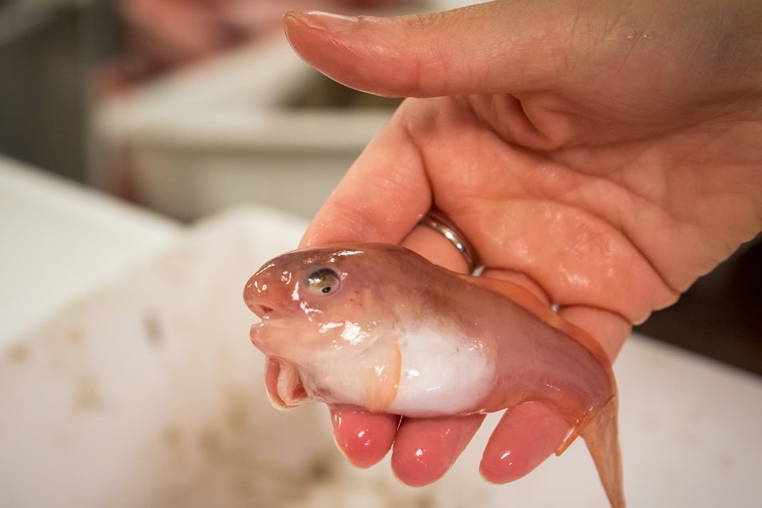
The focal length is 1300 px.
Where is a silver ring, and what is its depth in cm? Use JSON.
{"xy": [453, 236], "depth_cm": 31.3}
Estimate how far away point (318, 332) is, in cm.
26.4
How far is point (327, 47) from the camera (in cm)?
26.8
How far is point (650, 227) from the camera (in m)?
0.309
